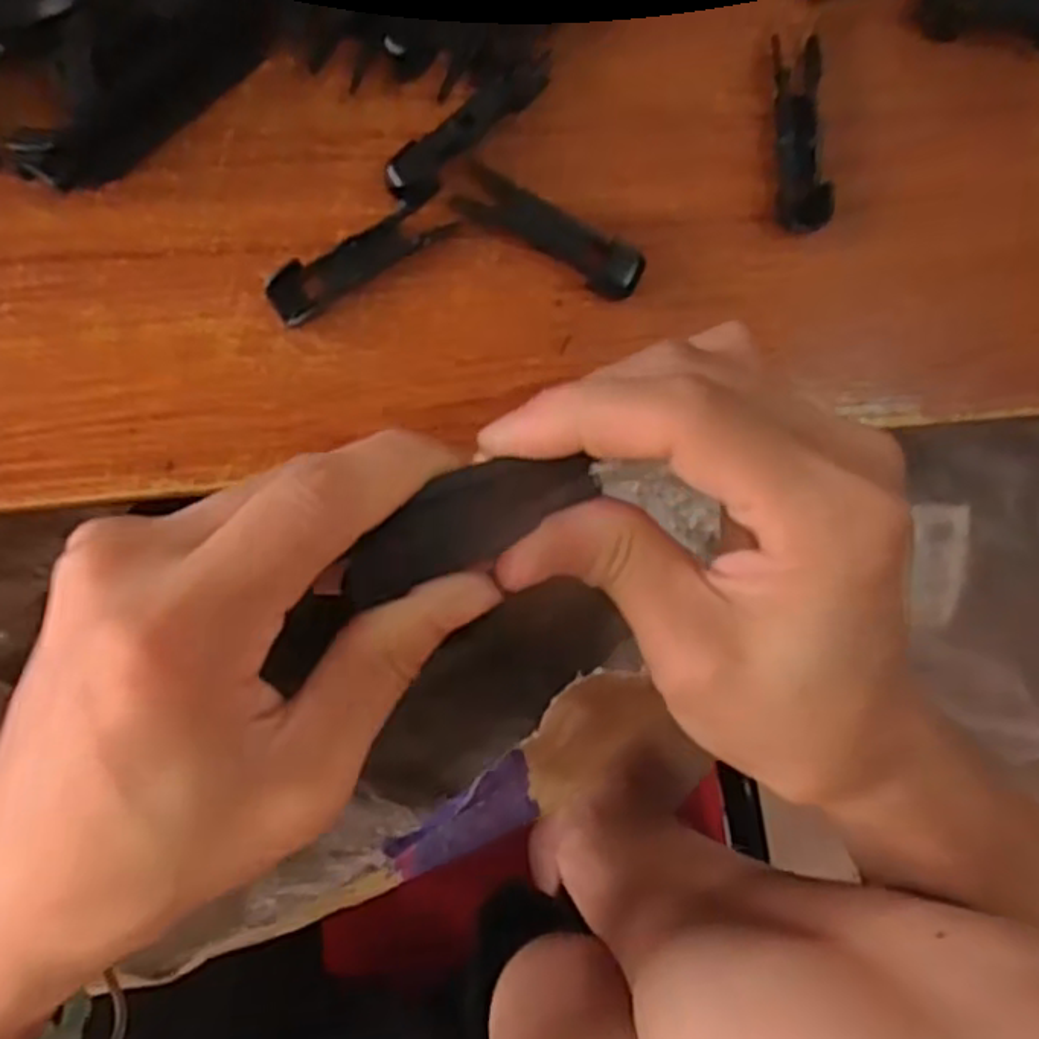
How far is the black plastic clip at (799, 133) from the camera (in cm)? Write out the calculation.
Opposite edges: (808, 36), (810, 232)
Actual size: about 5.8 cm
Apparent size = sqrt((810 - 808)^2 + (232 - 36)^2) = 196 px
Focal length: about 920 px
Depth = focal length * actual size / apparent size = 920 * 5.8 / 196 = 27.2 cm
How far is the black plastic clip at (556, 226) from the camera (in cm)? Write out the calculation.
Opposite edges: (455, 195), (632, 293)
Actual size: about 5.7 cm
Apparent size = sqrt((632 - 455)^2 + (293 - 195)^2) = 202 px
Depth = focal length * actual size / apparent size = 920 * 5.7 / 202 = 26.0 cm
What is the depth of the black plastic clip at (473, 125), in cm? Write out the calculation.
Opposite edges: (393, 194), (546, 54)
Actual size: about 5.7 cm
Apparent size = sqrt((546 - 393)^2 + (194 - 54)^2) = 207 px
Depth = focal length * actual size / apparent size = 920 * 5.7 / 207 = 25.3 cm
